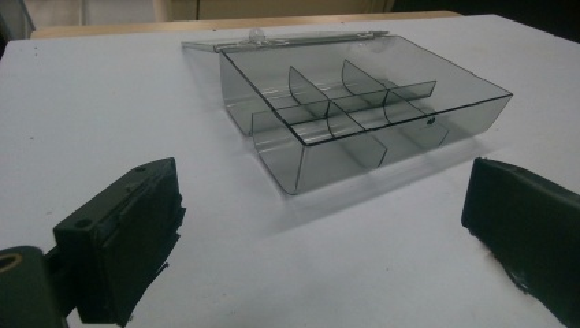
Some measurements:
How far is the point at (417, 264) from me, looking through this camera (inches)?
6.0 inches
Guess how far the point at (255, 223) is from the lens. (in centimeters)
16.1 centimeters
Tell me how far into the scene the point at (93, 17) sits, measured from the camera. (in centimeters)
208.4 centimeters
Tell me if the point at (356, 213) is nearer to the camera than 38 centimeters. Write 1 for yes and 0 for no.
1
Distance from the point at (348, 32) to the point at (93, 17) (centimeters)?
237.5 centimeters
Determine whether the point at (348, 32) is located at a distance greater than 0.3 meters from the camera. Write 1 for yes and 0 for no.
1
